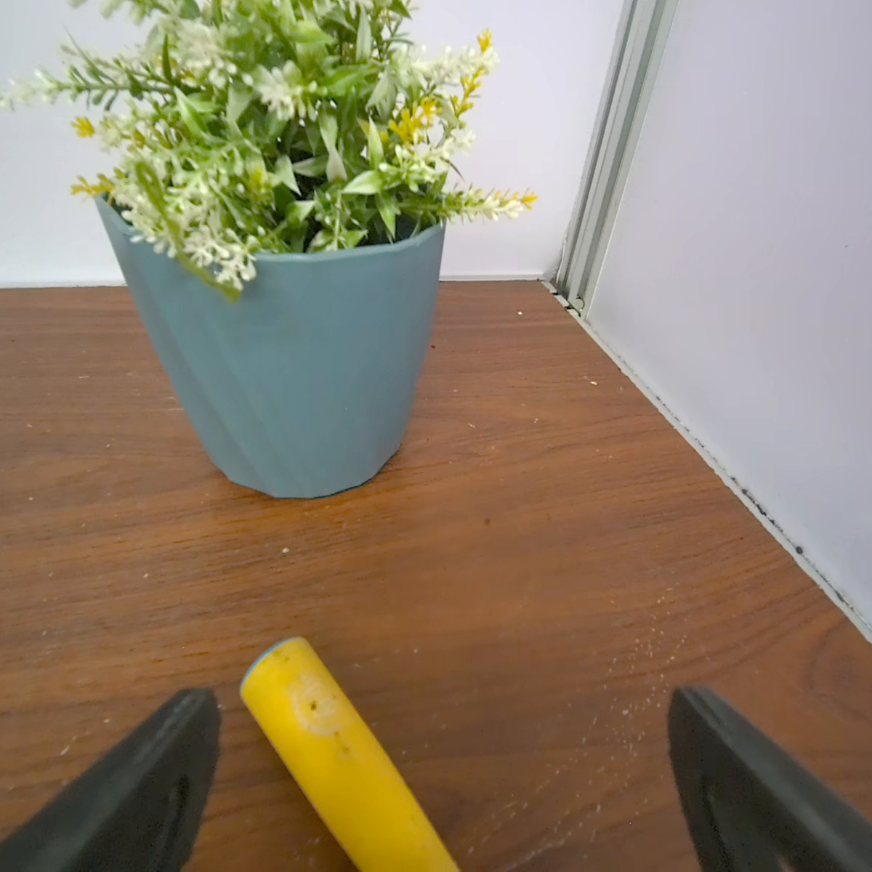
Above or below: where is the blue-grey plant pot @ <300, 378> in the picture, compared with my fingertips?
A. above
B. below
A.
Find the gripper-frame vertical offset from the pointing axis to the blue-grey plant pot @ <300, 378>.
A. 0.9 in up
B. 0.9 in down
A.
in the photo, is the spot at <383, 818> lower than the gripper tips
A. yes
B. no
A.
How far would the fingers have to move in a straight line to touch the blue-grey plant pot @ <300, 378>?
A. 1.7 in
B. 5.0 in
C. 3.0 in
B.
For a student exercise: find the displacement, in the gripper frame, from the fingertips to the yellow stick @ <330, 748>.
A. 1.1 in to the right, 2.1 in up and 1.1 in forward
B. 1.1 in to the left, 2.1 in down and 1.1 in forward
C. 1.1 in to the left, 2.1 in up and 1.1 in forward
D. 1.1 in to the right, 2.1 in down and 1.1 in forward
B.
